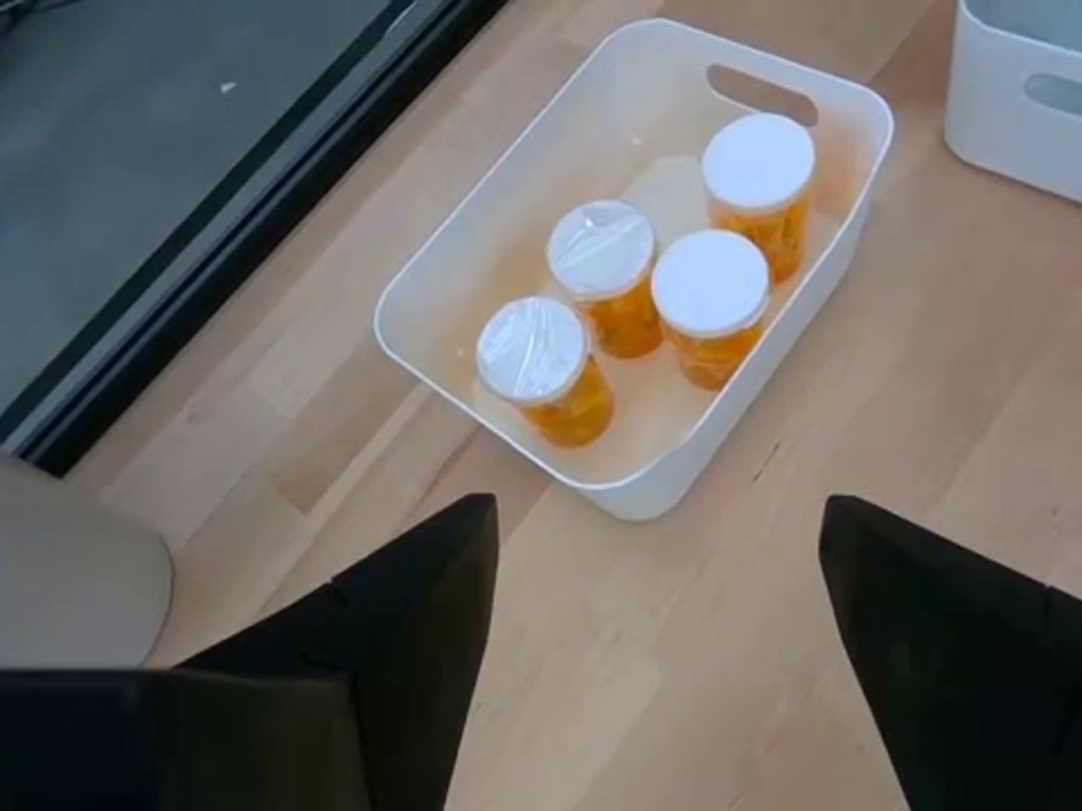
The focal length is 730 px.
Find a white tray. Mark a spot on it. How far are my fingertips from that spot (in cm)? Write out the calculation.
Where the fingertips would meet: at (657, 541), depth ≈ 11.0 cm
White tray: at (632, 120), depth ≈ 36.9 cm
Forward = object depth − fingertip depth = 36.9 − 11.0 = 25.9 cm
Right of the fingertips ≈ 1.1 cm
Down from the fingertips ≈ -16.8 cm
Distance = √(forward² + right² + down²) = √(25.9² + 1.1² + (-16.8)²) = 30.9 cm
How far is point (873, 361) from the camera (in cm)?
33.3
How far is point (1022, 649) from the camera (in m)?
0.063
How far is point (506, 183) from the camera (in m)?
0.331
